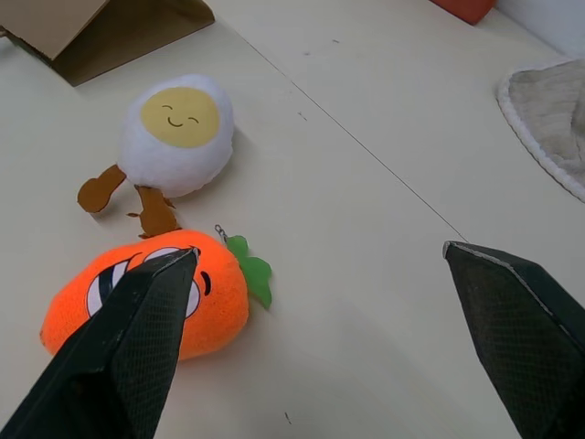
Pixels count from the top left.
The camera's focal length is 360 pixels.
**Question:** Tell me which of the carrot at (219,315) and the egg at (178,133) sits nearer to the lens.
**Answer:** The carrot

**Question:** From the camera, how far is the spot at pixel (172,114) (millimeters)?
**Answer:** 223 mm

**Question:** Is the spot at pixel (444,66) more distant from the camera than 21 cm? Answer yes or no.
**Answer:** Yes

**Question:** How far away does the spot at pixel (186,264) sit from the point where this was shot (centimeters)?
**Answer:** 9.5 cm

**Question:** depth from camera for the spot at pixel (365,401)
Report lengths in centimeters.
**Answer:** 20.1 cm

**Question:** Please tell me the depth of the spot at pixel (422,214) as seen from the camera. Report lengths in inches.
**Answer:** 11.4 in

